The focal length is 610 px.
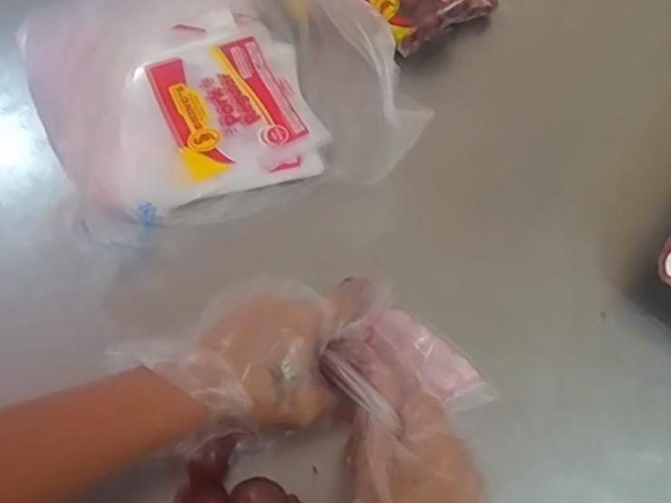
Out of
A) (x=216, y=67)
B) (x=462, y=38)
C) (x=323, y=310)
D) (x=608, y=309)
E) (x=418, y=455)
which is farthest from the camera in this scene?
(x=462, y=38)

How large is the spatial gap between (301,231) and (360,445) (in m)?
0.199

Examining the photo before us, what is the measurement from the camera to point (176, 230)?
514 mm

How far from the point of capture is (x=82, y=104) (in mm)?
434

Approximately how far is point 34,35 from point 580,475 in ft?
1.968

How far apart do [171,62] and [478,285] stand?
0.354 metres

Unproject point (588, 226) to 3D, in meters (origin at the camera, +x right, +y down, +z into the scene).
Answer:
(0.226, -0.028, 0.572)

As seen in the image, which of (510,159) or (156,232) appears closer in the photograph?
(156,232)

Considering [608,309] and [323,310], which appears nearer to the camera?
[323,310]

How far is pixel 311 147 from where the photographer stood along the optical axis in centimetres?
56.2

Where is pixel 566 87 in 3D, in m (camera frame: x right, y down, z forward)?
(0.250, -0.182, 0.662)

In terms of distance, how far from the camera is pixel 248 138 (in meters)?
0.563

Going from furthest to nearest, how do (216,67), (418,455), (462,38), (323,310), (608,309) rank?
(462,38), (216,67), (608,309), (323,310), (418,455)

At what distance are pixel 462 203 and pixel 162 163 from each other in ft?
0.931

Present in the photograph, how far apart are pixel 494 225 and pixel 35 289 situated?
15.97 inches

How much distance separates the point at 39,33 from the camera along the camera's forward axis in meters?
0.546

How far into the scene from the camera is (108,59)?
17.21 inches

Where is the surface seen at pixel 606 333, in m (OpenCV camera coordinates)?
(0.214, 0.060, 0.520)

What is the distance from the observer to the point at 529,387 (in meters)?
0.499

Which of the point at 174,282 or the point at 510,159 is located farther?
the point at 510,159

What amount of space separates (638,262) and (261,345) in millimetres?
342

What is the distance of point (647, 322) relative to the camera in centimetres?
53.0

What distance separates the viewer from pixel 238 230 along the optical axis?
52.8 centimetres
